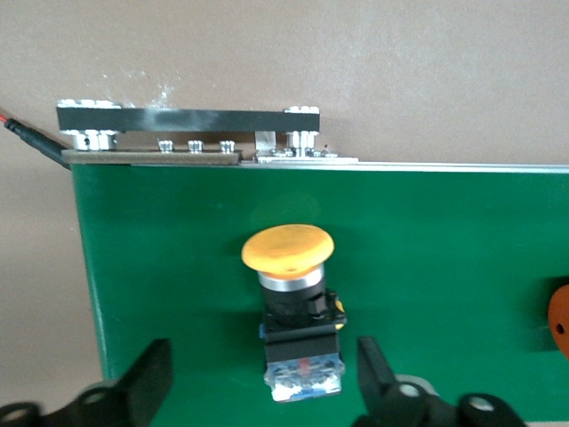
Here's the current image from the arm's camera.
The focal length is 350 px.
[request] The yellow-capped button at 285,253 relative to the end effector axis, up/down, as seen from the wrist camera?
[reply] 4.8 cm up
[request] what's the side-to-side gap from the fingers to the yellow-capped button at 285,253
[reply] 1.0 cm right
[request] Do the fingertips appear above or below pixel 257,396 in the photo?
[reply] above
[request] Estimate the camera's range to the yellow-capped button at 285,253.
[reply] approximately 14.9 cm
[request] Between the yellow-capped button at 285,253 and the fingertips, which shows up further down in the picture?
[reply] the fingertips
